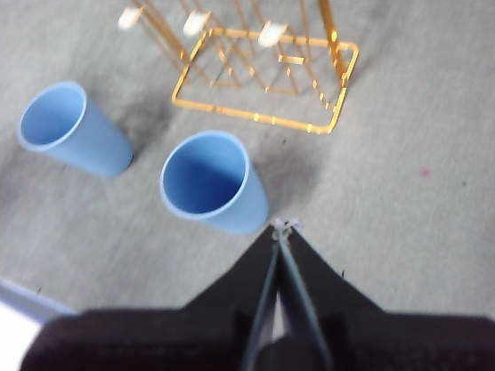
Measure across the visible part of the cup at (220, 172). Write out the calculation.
Physical size ~ 8.0 cm
Endpoints: (205, 222), (232, 135)
Apparent size = sqrt((232 - 205)**2 + (222 - 135)**2) = 91 px
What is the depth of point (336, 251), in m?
0.400
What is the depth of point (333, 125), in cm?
46.0
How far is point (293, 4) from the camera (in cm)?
55.7
